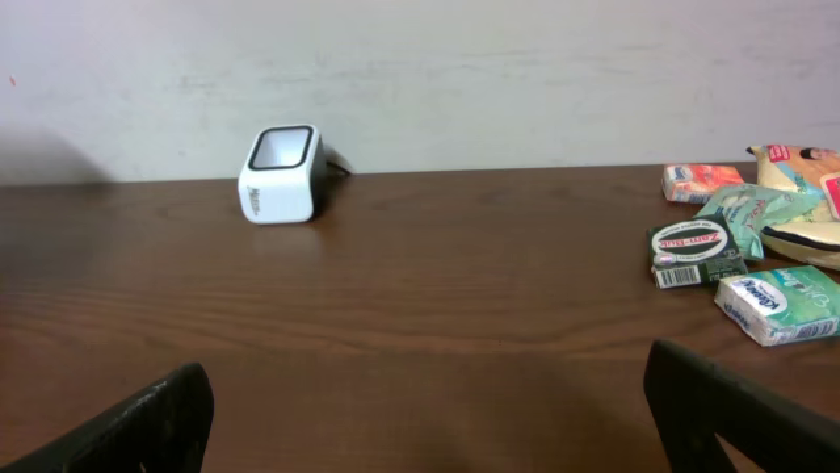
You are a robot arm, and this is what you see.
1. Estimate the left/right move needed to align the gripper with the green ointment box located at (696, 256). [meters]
right 0.229 m
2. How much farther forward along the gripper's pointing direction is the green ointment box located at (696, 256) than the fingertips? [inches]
9.4 in
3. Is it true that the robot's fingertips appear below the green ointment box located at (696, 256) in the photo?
yes
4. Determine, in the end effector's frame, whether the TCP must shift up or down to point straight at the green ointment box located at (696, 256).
down
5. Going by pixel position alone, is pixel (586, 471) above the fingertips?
no
